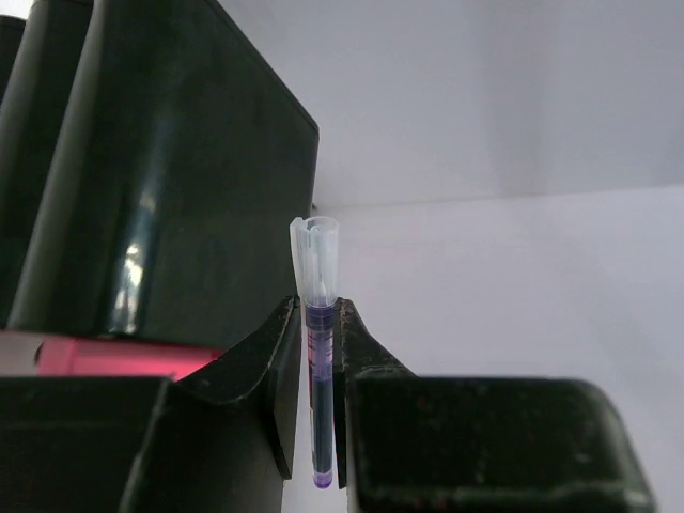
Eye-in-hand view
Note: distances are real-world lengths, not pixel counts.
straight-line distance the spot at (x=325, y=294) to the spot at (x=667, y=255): 60.8 centimeters
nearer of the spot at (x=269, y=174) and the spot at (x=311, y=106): the spot at (x=269, y=174)
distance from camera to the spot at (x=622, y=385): 53.2 centimeters
